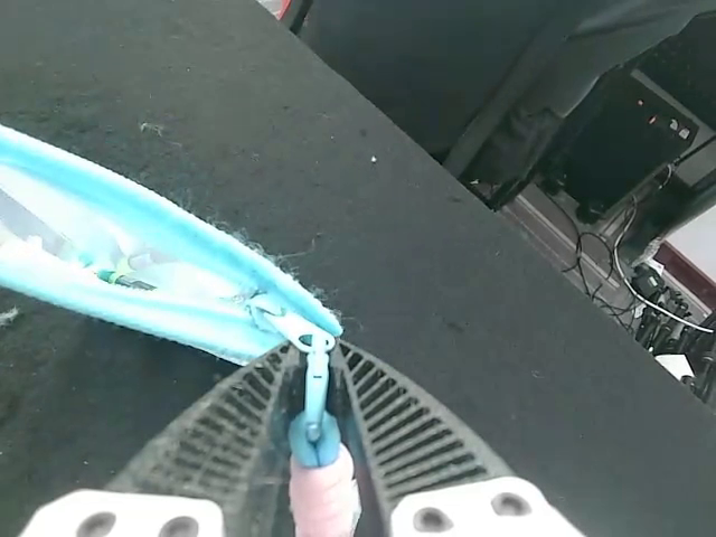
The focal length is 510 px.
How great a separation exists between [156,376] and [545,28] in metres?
0.693

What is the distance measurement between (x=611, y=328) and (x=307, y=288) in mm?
277

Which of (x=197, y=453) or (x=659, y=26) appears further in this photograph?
(x=659, y=26)

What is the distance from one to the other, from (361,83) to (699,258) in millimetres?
1301

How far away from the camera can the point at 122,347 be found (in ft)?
1.001

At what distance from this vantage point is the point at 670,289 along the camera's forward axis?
1.543m

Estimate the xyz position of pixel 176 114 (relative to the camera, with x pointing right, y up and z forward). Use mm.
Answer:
(-139, 117, 407)

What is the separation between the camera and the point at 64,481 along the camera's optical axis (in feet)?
0.862

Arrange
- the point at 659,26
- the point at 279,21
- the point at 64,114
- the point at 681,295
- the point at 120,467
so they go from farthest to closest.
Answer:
the point at 681,295 > the point at 659,26 > the point at 279,21 > the point at 64,114 > the point at 120,467

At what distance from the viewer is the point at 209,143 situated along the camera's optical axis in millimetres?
404

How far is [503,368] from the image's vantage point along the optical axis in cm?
39.0

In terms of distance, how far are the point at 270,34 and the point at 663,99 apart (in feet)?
4.592

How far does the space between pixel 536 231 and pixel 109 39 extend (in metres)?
1.457

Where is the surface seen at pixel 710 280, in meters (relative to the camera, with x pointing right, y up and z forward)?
(1.111, -0.058, 1.570)

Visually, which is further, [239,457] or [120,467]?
[120,467]

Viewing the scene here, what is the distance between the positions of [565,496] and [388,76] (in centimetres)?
70.1

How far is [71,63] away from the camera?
399 mm

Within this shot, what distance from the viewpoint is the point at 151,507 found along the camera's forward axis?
7.4 centimetres

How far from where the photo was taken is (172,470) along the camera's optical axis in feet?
0.274

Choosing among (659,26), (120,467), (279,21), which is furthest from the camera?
(659,26)

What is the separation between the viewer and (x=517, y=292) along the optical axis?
0.435m

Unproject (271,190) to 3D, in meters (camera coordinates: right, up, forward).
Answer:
(-0.063, 0.056, 0.401)

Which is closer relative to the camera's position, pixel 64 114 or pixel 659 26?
pixel 64 114
